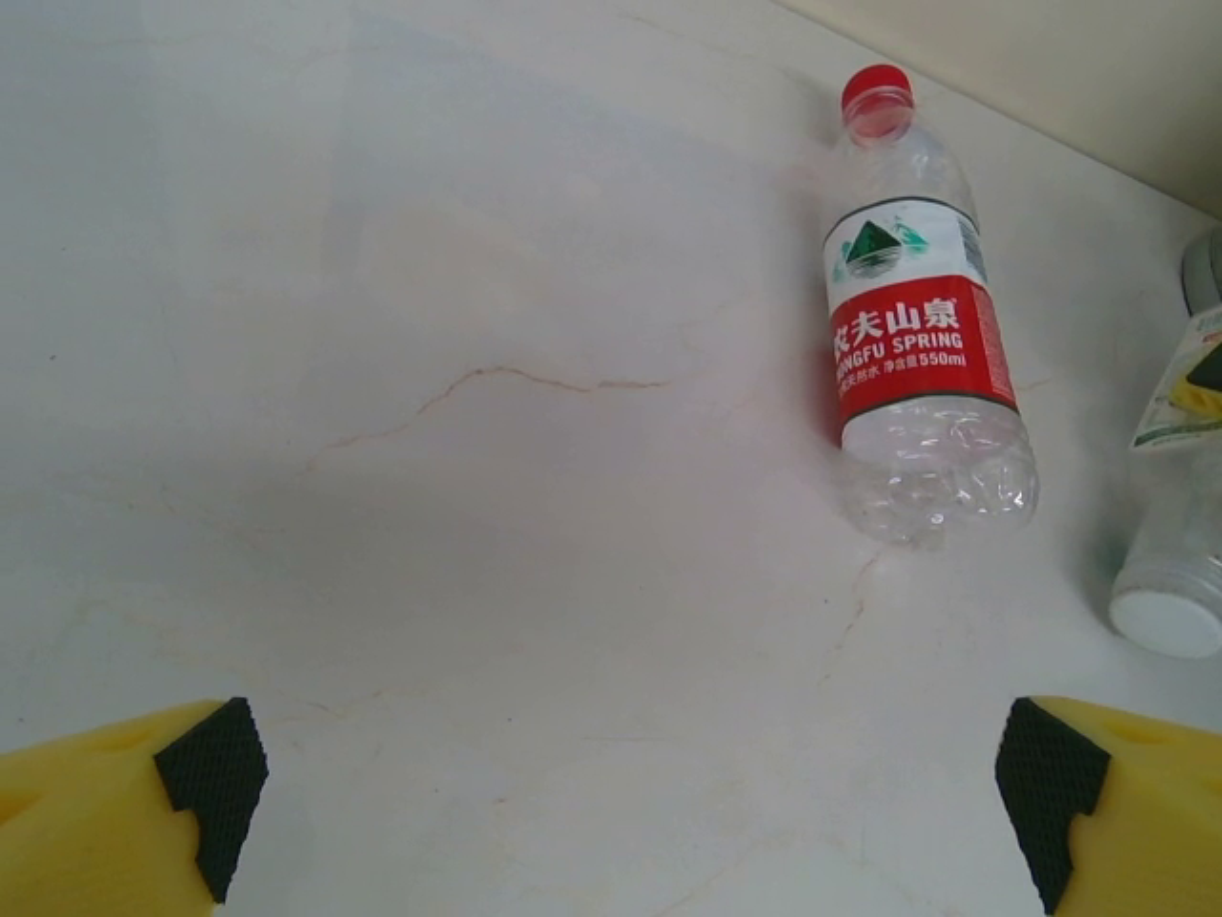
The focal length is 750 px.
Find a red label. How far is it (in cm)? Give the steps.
Location: (909, 339)
Endpoints: (834, 356), (999, 340)
Size in the image = √((999 − 834)² + (356 − 340)²) = 166 px
Actual size ≈ 5.8 cm
Depth = focal length × actual size ÷ size in the image = 750 × 5.8 ÷ 166 = 26.2 cm
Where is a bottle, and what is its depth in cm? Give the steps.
Location: (936, 444)
Endpoints: (832, 317), (985, 287)
Size in the image = √((985 − 832)² + (317 − 287)²) = 156 px
Actual size ≈ 5.6 cm
Depth = focal length × actual size ÷ size in the image = 750 × 5.6 ÷ 156 = 26.9 cm
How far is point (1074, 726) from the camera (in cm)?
7.9
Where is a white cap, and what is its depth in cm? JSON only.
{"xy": [1165, 621], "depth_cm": 30.1}
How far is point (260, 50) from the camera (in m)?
0.263
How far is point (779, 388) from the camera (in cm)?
29.8
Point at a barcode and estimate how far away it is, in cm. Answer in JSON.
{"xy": [965, 228], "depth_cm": 29.3}
